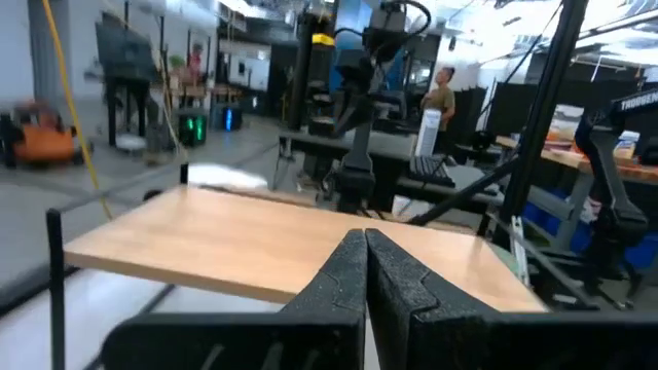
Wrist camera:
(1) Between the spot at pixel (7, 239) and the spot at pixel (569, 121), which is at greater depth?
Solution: spot at pixel (569, 121)
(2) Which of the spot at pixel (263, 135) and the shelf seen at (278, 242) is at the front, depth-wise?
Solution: shelf seen at (278, 242)
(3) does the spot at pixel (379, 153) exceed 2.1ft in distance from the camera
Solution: Yes.
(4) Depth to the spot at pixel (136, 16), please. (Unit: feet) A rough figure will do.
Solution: 13
